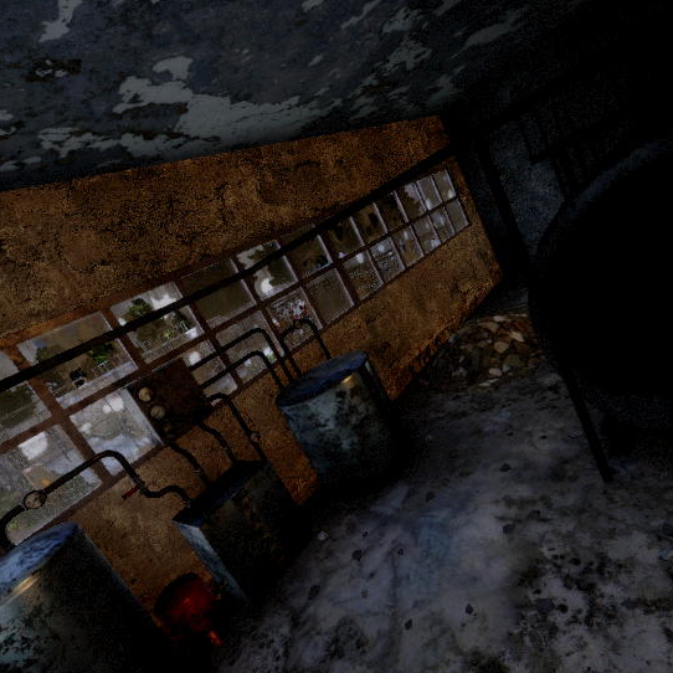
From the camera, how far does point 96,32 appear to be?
12.9 feet

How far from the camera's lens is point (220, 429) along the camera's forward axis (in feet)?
23.4

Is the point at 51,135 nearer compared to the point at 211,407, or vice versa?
the point at 51,135

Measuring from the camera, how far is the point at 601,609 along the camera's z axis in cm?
363

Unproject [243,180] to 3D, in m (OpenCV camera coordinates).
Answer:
(-1.94, -3.28, 8.62)

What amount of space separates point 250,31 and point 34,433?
5890 millimetres

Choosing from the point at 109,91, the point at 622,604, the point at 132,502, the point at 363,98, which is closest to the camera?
the point at 622,604

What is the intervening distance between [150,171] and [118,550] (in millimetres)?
6198

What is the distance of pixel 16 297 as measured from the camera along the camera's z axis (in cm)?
562

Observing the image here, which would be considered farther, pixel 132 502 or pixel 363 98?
pixel 363 98

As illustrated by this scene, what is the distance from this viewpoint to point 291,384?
26.8ft

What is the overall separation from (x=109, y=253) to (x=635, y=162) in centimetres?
707

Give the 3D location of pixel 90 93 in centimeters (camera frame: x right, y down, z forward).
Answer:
(-278, -274, 472)

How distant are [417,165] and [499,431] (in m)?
4.78

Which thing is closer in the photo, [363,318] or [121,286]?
[121,286]

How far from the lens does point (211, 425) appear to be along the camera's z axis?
7.04 metres

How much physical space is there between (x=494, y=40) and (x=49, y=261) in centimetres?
1115

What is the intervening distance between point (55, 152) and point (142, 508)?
5138 millimetres

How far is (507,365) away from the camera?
8.97m

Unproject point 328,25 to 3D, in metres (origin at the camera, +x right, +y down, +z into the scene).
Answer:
(-0.10, -4.37, 5.76)

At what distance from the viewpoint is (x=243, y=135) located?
809cm

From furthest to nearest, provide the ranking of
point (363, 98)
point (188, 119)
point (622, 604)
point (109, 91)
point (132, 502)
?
point (363, 98)
point (188, 119)
point (132, 502)
point (109, 91)
point (622, 604)

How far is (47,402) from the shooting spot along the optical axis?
562cm
